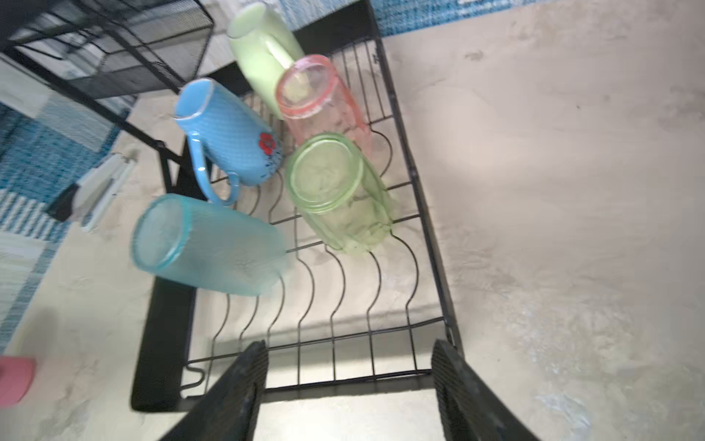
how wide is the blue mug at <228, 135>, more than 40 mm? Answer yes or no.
Yes
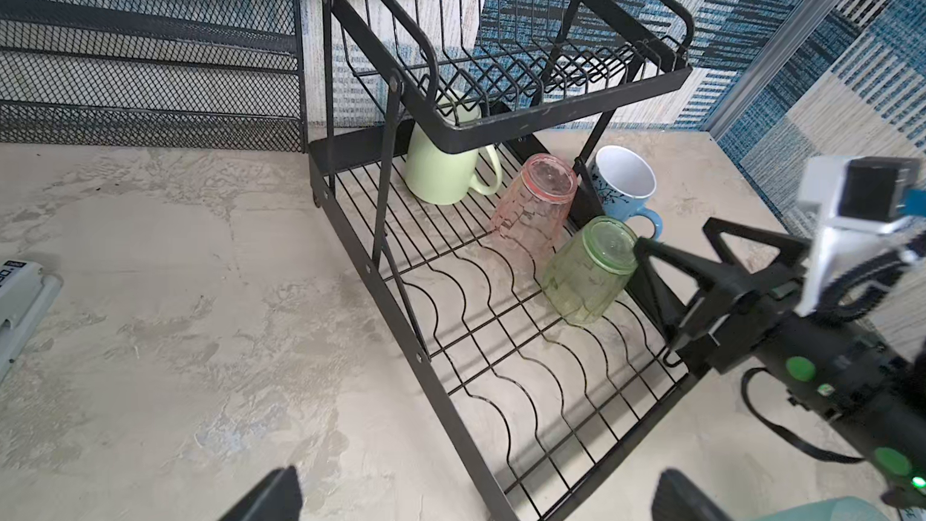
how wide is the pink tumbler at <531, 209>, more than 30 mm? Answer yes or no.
Yes
